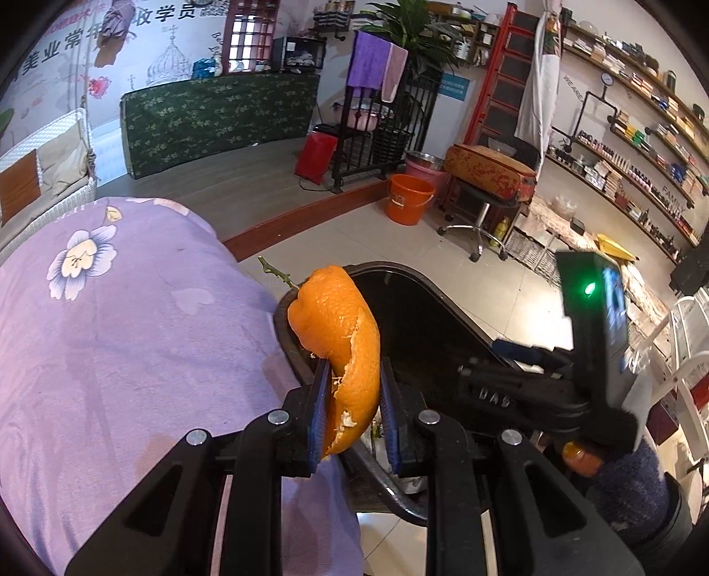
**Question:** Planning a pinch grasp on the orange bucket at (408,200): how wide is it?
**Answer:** 25.5 cm.

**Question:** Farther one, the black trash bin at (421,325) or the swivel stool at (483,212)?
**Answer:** The swivel stool.

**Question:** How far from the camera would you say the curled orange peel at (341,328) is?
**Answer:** 10.9 cm.

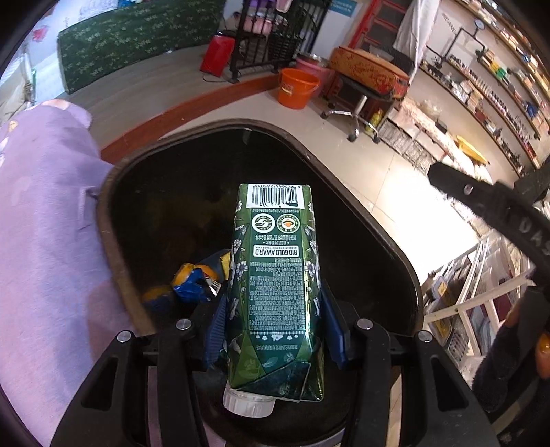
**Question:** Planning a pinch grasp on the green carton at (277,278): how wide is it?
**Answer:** 4.5 cm.

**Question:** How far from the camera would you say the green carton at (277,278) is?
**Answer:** 9.8 cm.

